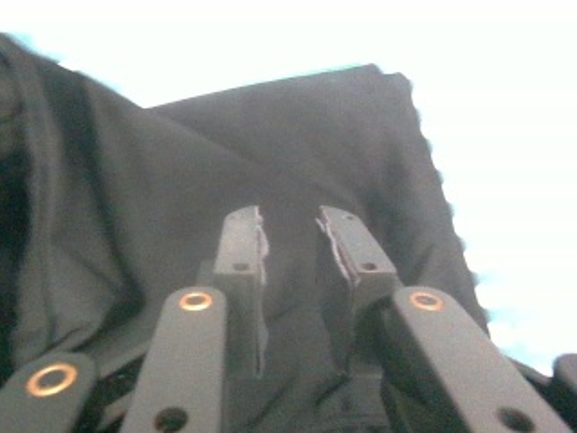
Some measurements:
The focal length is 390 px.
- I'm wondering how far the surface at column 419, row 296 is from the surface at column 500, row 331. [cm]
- 14.7 cm
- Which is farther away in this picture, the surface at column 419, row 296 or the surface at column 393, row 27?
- The surface at column 393, row 27
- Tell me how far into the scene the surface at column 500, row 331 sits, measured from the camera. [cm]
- 19.3 cm
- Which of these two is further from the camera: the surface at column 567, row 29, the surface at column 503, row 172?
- The surface at column 567, row 29
